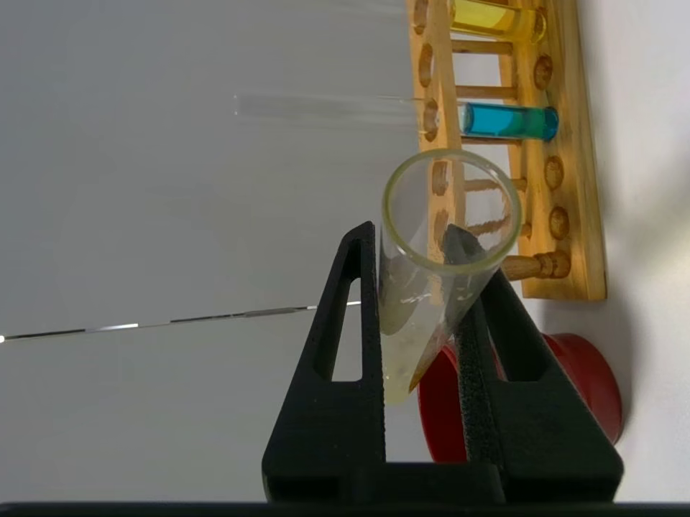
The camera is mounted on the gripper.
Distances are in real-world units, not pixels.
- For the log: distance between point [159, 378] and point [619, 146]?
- 15.4 in
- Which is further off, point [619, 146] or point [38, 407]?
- Point [38, 407]
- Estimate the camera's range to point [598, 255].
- 9.5 in
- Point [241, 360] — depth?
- 16.8 in
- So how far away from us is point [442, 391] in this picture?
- 11.5 in
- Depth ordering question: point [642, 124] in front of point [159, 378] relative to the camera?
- Yes
